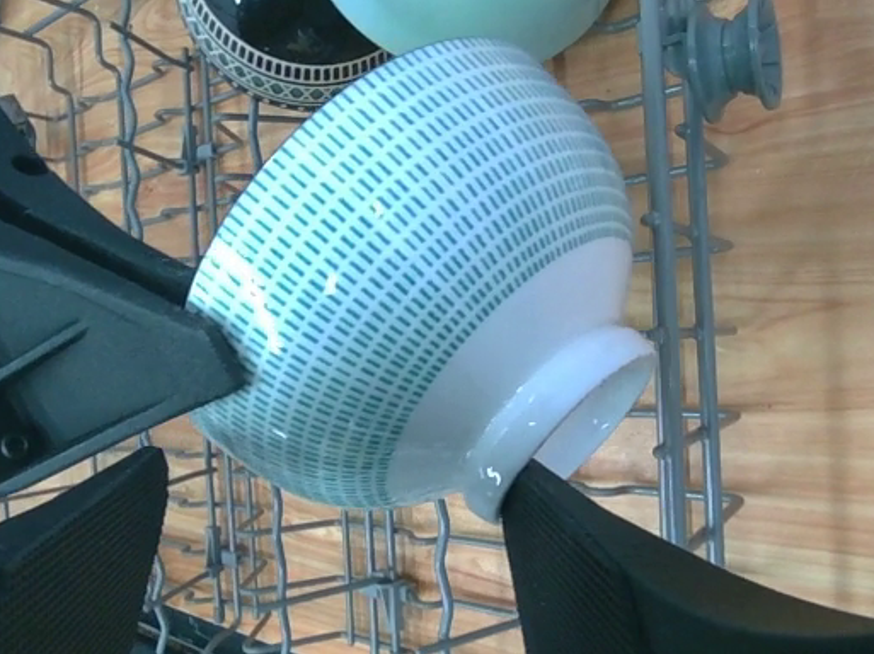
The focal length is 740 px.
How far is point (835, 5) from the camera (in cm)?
23.2
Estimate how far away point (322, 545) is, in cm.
38.6
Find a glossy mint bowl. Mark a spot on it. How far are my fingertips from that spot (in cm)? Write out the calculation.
Where the fingertips would meet: at (330, 463), depth ≈ 14.9 cm
Glossy mint bowl: at (413, 273), depth ≈ 12.1 cm
Ahead = object depth - fingertip depth = 12.1 - 14.9 = -2.8 cm
Right of the fingertips ≈ 1.5 cm
Down from the fingertips ≈ -3.5 cm
Distance = √(ahead² + right² + down²) = √((-2.8)² + 1.5² + (-3.5)²) = 4.7 cm
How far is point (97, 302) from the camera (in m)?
0.139
